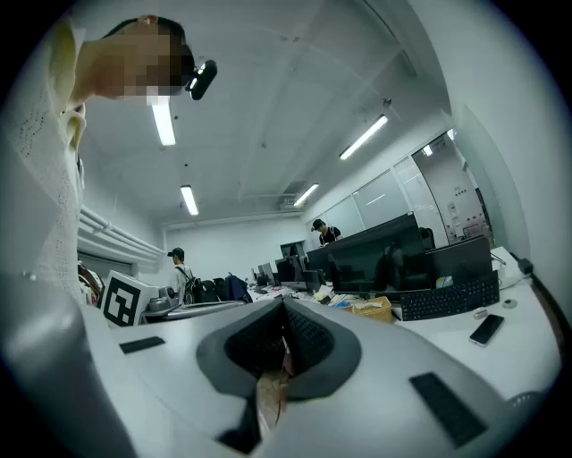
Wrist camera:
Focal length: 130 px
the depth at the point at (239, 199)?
4.005 metres

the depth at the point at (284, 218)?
5.099 metres

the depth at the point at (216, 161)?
2.484 metres

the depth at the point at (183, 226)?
3.520 metres

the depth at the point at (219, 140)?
2.059 metres

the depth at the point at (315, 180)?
4.189 metres

